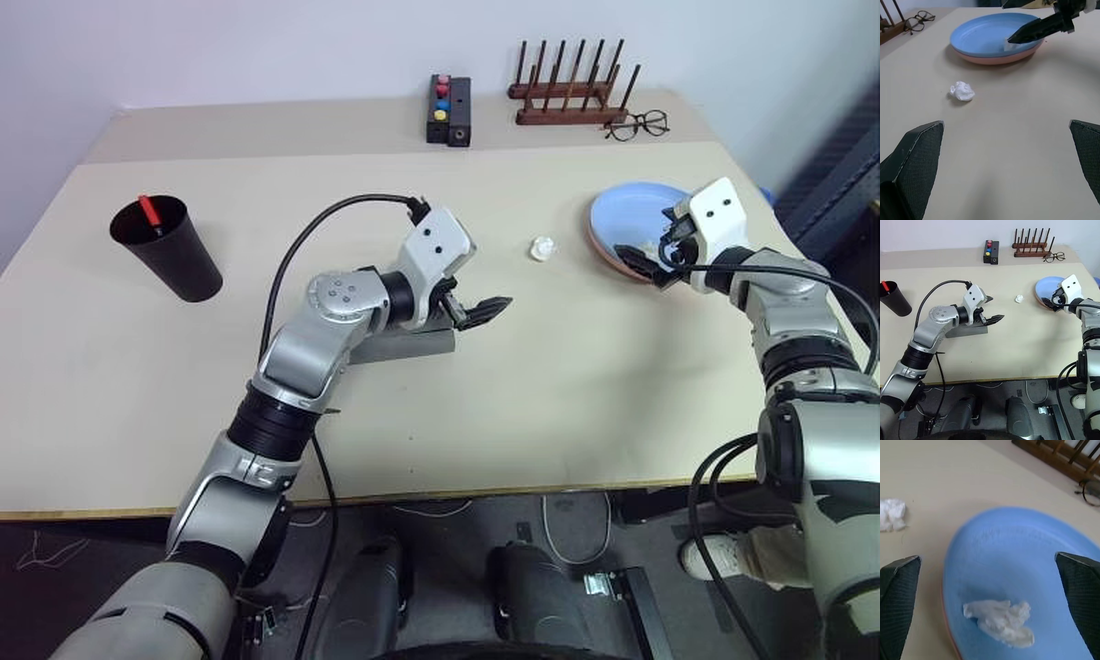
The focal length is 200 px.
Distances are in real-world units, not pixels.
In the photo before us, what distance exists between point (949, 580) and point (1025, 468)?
306mm

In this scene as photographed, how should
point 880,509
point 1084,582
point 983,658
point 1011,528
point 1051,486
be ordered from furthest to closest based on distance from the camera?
point 1051,486 → point 1011,528 → point 880,509 → point 983,658 → point 1084,582

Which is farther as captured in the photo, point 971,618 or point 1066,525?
point 1066,525

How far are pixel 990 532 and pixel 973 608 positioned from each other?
7.9 cm

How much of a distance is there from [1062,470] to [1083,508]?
11.1 centimetres

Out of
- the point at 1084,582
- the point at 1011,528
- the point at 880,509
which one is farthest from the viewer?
the point at 1011,528

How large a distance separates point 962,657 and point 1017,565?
0.11 metres

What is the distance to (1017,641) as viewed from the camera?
141 mm

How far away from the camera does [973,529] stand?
6.98 inches

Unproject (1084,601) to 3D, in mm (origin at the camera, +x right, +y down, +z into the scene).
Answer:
(37, 20, 81)

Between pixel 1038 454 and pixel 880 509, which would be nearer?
pixel 880 509

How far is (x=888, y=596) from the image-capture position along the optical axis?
61mm

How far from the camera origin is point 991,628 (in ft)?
0.45

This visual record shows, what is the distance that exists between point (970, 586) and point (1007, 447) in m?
0.35

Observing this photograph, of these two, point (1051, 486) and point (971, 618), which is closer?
point (971, 618)

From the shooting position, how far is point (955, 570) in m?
0.15

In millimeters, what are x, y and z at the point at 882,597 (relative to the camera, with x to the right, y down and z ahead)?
(-34, 15, 58)

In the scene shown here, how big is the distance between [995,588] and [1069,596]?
0.09 metres

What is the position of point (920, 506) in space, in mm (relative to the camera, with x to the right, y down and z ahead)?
(-75, -47, 206)

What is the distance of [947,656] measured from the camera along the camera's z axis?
12.6 centimetres

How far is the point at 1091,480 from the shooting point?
0.42 meters

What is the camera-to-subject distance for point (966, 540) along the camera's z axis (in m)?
0.17

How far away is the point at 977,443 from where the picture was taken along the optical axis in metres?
0.36
